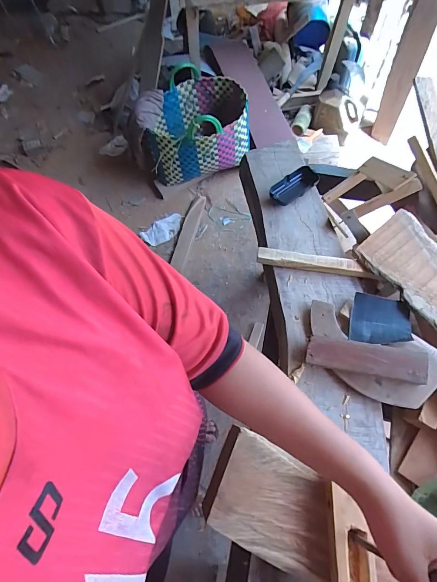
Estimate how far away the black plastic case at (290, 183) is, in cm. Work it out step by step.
Edge pixels: (273, 201), (313, 171)
Real span ≈ 10.8 cm
Span in pixels = √((313 − 273)² + (201 − 171)²) = 50 px
Focal length ≈ 330 px
Distance from the camera = focal length × real span ÷ span in pixels = 330 × 10.8 ÷ 50 = 71.3 cm
